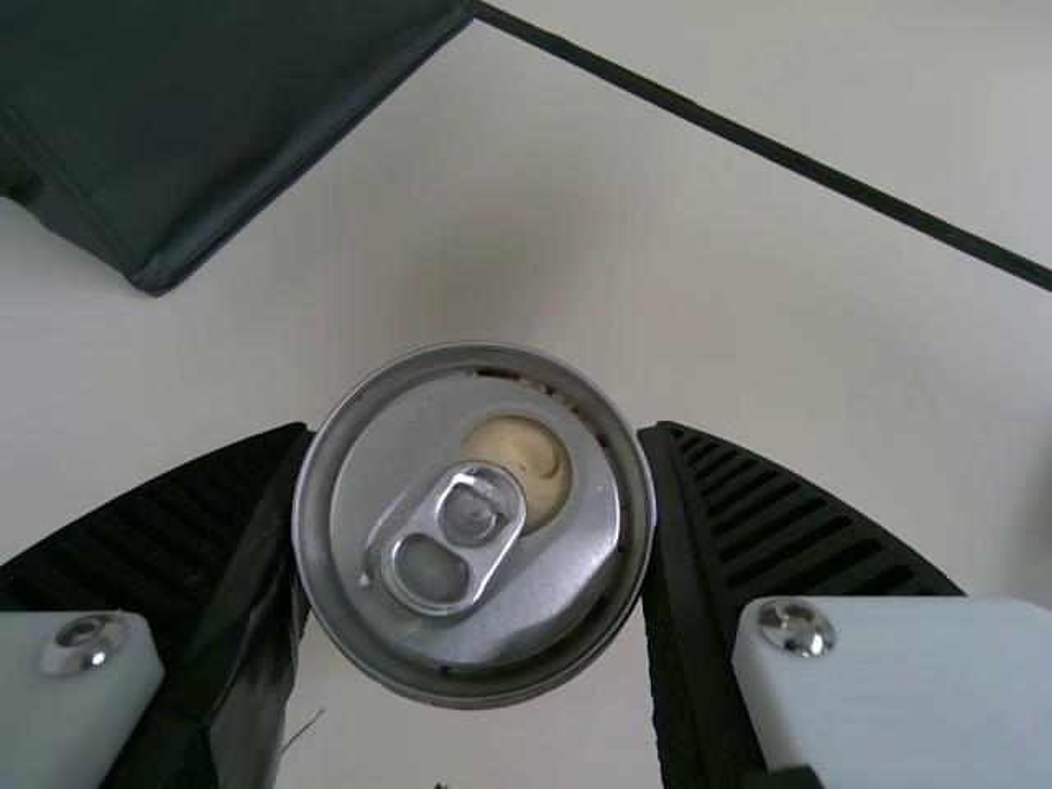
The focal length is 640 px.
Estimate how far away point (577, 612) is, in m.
0.100
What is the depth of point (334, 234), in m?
0.347
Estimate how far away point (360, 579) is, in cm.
9.9
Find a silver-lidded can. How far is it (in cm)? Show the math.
Location: (472, 508)
Opposite edges: (474, 344), (474, 707)
Apparent span = 707 − 344 = 363 px
Actual span ≈ 5.8 cm
Distance = focal length × actual span ÷ apparent span = 640 × 5.8 ÷ 363 = 10.2 cm
